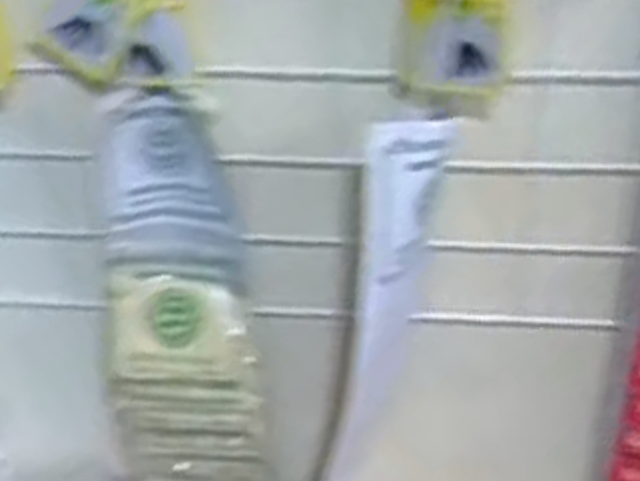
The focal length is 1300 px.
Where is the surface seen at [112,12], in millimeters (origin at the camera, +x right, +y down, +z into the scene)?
(-115, -126, 724)

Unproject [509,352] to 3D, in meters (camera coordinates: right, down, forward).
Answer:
(0.123, 0.073, 0.849)

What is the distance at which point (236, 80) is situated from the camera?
2.413 feet

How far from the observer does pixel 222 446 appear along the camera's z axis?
33.66 inches

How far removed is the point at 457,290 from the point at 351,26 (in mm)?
200

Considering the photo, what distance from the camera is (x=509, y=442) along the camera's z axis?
89.1 cm

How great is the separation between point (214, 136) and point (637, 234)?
25.6 cm

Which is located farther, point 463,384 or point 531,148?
point 463,384

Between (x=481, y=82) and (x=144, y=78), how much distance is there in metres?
0.19

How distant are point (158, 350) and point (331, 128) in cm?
19.3

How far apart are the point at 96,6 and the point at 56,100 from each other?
0.08 meters

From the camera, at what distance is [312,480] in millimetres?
904

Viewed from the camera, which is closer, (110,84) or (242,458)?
(110,84)

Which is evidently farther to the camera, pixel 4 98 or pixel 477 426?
pixel 477 426

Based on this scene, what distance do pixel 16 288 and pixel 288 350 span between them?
0.19 metres

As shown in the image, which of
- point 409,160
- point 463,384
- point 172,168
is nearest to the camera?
point 409,160

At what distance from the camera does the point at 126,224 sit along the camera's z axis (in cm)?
80.8

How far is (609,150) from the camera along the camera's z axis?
30.61 inches

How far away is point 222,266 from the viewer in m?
0.82

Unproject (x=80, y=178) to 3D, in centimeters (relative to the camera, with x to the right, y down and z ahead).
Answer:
(-14.9, -3.9, 80.6)

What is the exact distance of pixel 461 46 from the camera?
0.72 meters

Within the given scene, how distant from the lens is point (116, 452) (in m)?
0.92

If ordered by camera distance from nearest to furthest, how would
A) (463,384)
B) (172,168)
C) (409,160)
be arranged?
1. (409,160)
2. (172,168)
3. (463,384)
